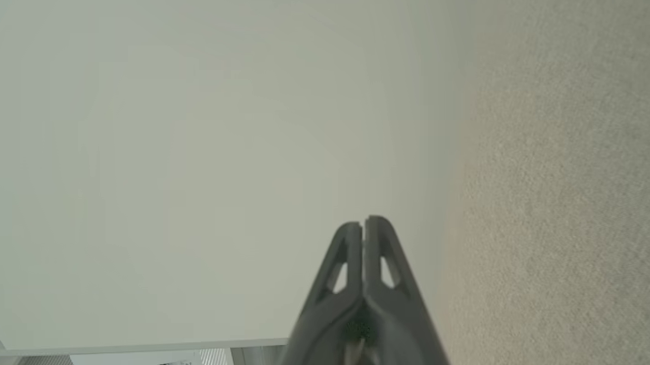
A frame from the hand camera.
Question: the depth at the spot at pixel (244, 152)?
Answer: 79.7cm.

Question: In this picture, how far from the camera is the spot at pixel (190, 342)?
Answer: Somewhere near 104.9cm.

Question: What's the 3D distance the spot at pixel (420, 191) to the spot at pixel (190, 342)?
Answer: Straight line: 63.7cm.

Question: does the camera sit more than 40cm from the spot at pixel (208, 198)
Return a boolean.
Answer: True

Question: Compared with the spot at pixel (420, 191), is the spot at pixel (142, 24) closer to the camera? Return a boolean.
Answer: True

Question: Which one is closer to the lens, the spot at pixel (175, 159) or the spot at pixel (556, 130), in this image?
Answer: The spot at pixel (556, 130) is nearer.

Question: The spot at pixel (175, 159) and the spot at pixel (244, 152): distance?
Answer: About 12.0cm apart.

